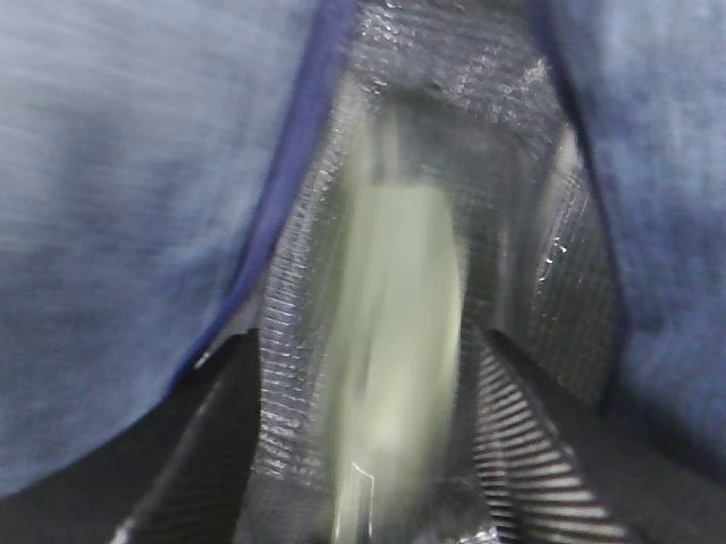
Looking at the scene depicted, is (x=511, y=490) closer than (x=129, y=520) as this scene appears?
No

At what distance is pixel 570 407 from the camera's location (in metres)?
0.086

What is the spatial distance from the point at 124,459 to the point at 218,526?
27 millimetres

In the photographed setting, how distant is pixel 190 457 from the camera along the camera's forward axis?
7.7cm

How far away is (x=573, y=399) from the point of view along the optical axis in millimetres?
89

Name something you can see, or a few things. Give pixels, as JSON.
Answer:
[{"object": "lunch box", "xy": [397, 363]}]

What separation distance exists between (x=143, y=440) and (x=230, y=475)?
1.00 inches

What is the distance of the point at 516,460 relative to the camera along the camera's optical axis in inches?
3.51

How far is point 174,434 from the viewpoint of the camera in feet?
0.261

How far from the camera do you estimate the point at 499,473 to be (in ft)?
0.323

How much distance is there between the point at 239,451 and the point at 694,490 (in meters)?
0.073

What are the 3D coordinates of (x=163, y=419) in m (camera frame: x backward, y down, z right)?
(-0.083, 0.025, -0.030)

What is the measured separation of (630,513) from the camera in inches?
2.36

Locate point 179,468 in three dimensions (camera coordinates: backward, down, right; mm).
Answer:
(-73, 28, -24)

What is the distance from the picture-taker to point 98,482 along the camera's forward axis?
6.8cm
